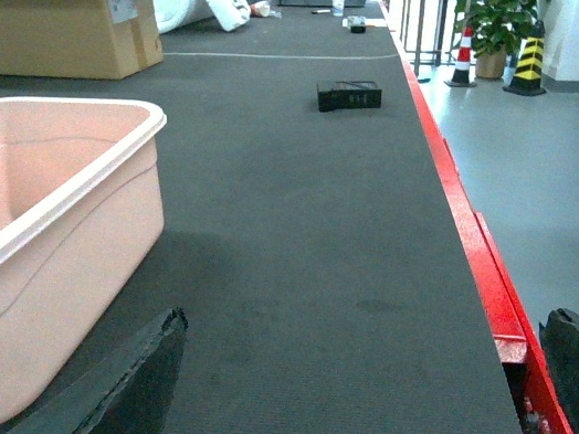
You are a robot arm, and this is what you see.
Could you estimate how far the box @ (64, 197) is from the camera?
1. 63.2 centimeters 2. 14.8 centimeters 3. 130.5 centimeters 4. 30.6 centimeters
4.

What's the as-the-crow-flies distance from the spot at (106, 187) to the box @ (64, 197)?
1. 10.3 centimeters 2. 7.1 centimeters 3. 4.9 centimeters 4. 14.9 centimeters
2.

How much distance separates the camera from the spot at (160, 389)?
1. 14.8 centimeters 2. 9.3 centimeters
2.

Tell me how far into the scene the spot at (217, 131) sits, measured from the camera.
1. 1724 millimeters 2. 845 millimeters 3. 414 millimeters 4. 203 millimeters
2.

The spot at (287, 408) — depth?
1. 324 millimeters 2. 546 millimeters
1.

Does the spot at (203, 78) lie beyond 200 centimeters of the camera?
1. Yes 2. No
2.

